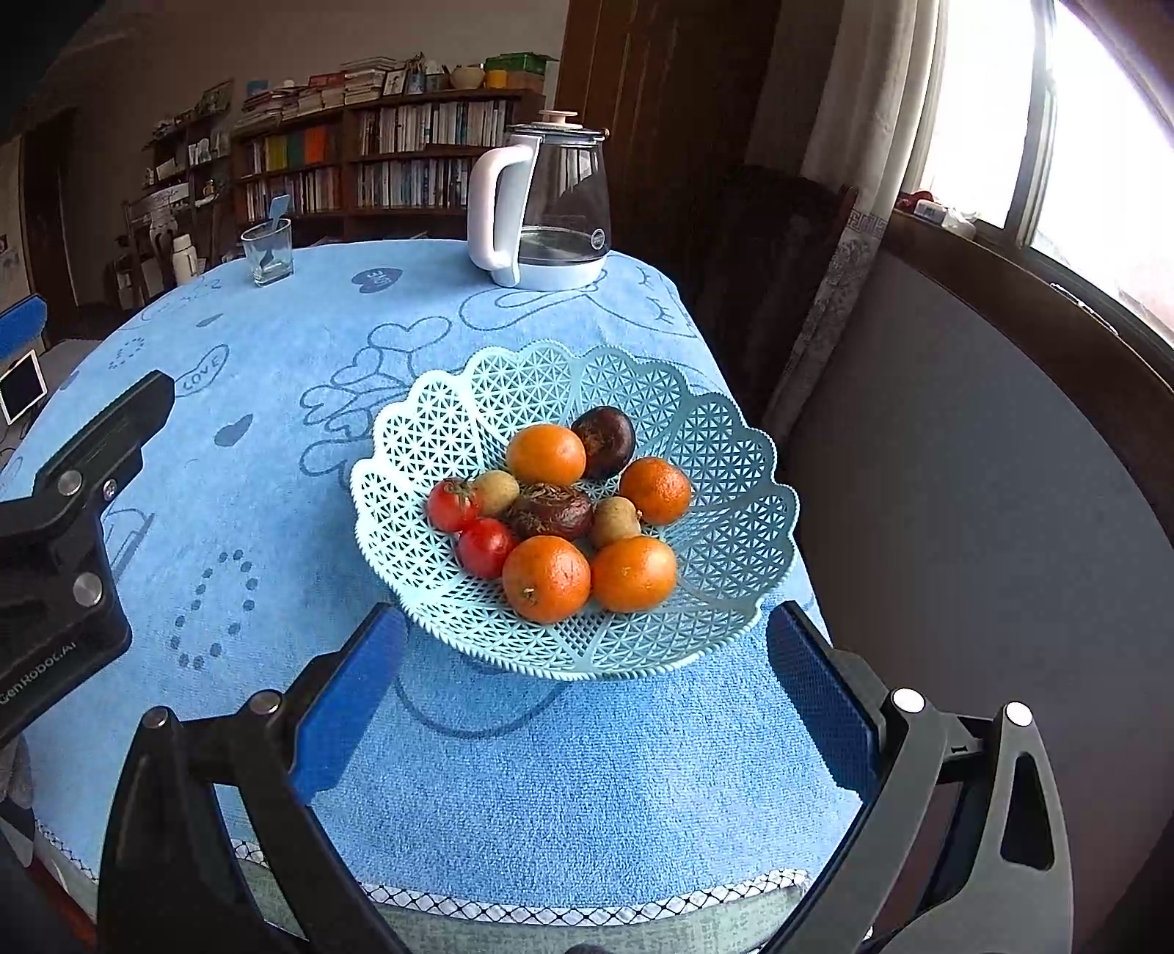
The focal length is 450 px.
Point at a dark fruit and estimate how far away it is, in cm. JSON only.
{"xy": [605, 432], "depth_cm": 25.5}
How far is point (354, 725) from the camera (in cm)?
7.6
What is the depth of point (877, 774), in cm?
5.1
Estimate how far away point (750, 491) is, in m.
0.231
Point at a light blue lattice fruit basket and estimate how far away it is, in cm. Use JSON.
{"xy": [454, 422], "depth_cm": 25.4}
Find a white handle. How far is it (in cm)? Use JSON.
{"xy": [483, 180], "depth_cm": 33.7}
